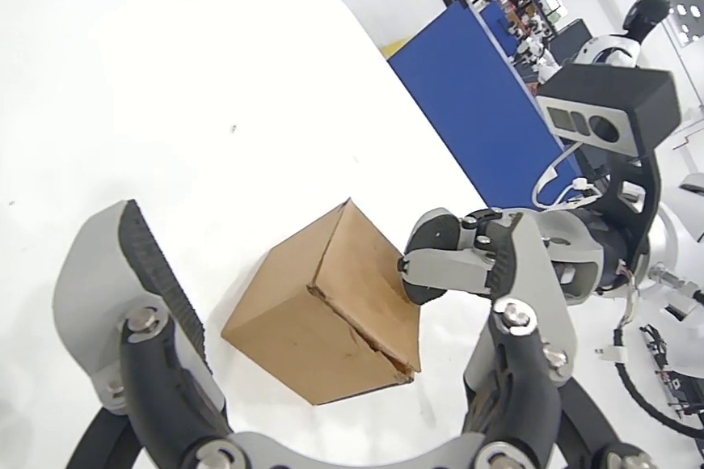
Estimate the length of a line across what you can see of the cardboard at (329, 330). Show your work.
Real size ≈ 11.0 cm
Edge pixels: (287, 386), (393, 247)
Size in the image = √((393 - 287)² + (386 - 247)²) = 175 px
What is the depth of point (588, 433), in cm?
7.7
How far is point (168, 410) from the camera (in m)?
0.063
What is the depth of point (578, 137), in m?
0.221
